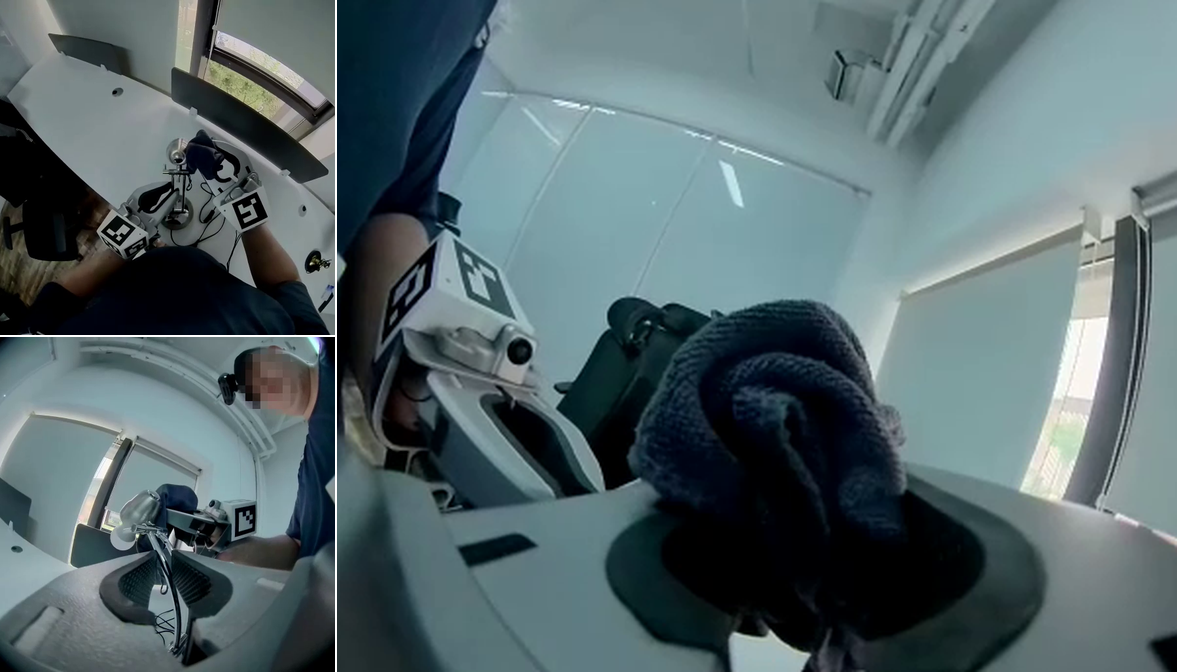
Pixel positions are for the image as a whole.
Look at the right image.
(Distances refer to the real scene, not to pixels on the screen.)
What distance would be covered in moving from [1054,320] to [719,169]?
6.443 ft

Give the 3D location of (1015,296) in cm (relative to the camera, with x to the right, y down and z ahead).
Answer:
(71.0, -10.6, 61.6)

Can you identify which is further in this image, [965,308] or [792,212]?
[792,212]

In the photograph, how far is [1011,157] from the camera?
23.37 inches

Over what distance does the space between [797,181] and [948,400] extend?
1601mm

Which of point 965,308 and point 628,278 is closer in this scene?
point 965,308

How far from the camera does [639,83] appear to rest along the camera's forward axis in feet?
6.17

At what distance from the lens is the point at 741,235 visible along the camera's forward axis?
1800mm

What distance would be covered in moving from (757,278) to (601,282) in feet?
3.25

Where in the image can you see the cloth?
(775, 419)

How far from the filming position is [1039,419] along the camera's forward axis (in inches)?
16.75

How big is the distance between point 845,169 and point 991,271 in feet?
4.39

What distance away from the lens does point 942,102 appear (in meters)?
1.40

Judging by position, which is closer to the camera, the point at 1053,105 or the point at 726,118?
the point at 1053,105

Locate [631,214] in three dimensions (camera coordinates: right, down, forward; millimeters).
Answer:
(-841, -767, 1866)

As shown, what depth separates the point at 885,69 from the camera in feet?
4.34

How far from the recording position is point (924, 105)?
4.424ft

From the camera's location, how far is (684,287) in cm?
182.2
